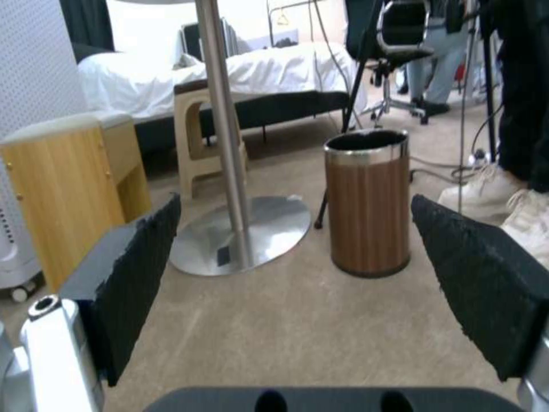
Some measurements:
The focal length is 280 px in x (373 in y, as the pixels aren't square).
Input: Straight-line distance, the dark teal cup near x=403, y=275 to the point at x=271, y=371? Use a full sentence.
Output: I can't see the dark teal cup here.
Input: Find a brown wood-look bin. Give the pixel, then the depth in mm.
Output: x=369, y=200, 706 millimetres
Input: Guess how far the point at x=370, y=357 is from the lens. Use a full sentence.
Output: The range from the camera to the point at x=370, y=357 is 597 millimetres.
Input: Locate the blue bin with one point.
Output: I can't answer that: there isn't a blue bin in the photo.
